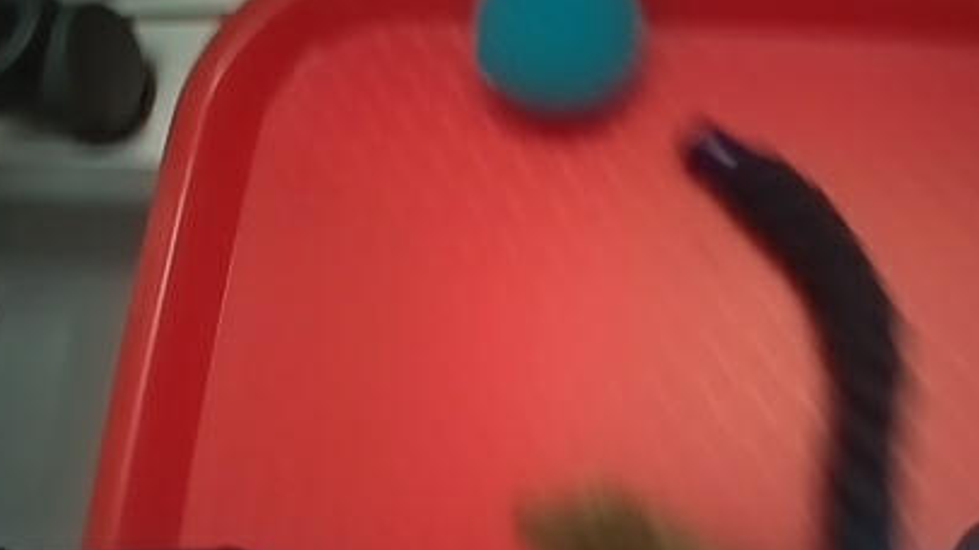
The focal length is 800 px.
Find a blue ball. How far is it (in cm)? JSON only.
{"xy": [560, 20], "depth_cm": 22.4}
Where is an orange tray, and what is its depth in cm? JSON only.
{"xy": [420, 309], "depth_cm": 22.4}
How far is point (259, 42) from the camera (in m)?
0.241
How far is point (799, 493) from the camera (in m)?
0.202
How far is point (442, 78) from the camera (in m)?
0.237
